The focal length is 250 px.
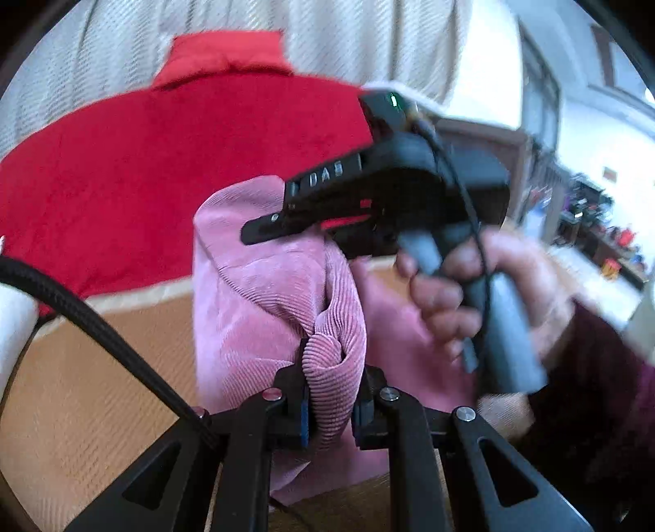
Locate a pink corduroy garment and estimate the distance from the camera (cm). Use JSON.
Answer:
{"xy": [262, 303], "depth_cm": 13.0}

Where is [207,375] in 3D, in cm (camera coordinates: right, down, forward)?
(-6.3, 5.1, 11.5)

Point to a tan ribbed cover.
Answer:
[94,388]

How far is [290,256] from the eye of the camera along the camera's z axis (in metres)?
0.14

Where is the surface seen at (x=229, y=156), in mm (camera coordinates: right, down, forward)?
(-200, -258, 448)

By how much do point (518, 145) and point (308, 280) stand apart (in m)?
0.84

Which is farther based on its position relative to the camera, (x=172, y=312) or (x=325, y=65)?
(x=325, y=65)

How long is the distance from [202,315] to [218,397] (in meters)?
0.05

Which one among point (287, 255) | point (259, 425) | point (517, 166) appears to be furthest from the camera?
point (517, 166)

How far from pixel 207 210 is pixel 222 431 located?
5.82 inches

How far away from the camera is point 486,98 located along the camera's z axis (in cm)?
96.3

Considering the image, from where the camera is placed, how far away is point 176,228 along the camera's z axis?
404mm

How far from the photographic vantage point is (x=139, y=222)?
371mm

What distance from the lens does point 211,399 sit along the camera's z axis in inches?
4.26

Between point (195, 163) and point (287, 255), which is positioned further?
point (195, 163)

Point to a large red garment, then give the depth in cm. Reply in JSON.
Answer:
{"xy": [163, 171], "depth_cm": 39.0}

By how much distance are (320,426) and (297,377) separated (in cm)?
2.2

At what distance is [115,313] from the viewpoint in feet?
1.01

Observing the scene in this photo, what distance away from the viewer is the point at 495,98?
3.156 feet

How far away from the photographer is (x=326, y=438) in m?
0.09
